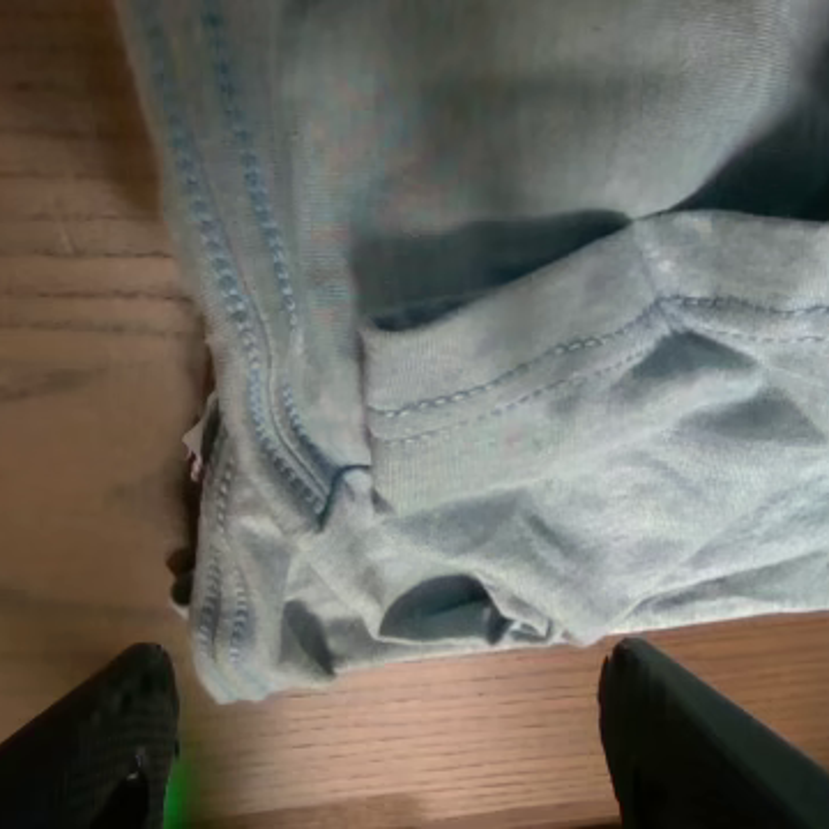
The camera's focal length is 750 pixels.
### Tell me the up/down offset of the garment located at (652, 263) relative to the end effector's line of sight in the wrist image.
up 1.5 in

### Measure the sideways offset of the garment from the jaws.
right 1.9 in

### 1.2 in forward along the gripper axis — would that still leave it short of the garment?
yep

